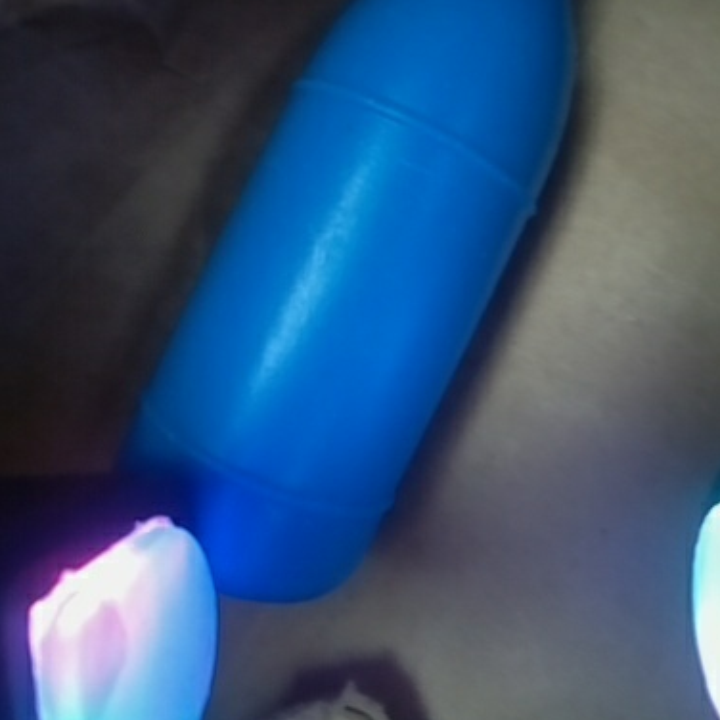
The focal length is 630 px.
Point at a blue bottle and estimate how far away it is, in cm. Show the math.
Location: (385, 205)
Endpoints: (274, 132), (512, 248)
Apparent size = √((512 - 274)² + (248 - 132)²) = 265 px
True size ≈ 3.2 cm
Distance = focal length · true size / apparent size = 630 · 3.2 / 265 = 7.6 cm
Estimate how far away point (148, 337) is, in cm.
8.7
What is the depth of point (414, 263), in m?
0.070
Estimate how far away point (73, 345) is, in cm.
8.2
